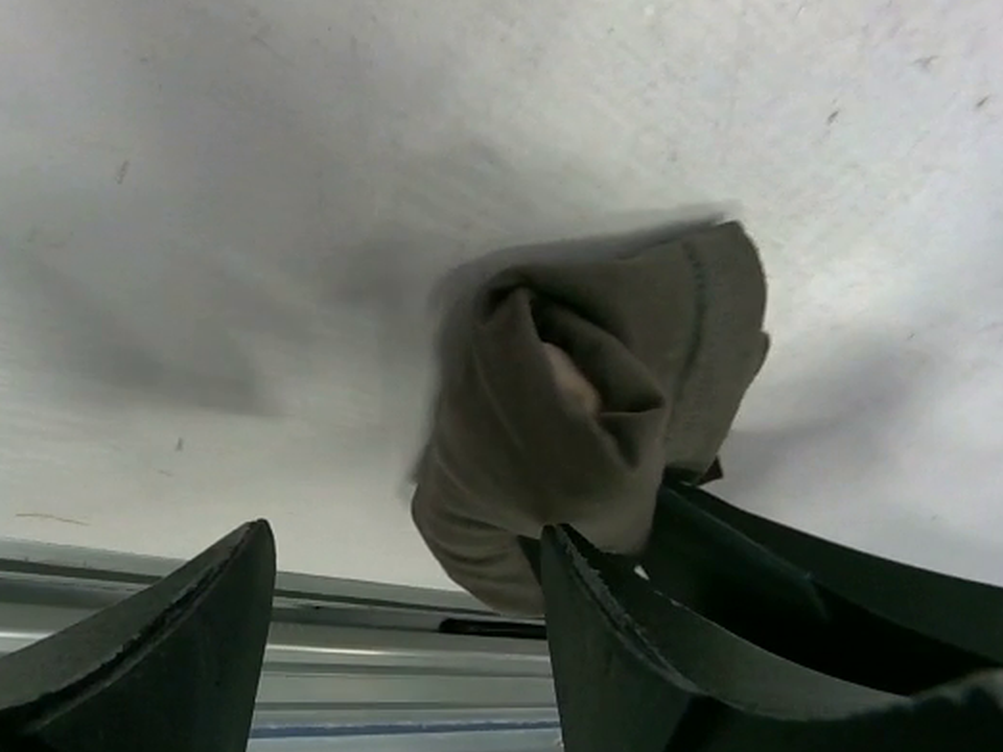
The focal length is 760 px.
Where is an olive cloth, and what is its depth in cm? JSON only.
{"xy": [536, 446], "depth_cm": 15.1}
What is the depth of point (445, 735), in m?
0.361
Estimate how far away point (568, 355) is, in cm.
15.4
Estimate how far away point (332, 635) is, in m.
0.267
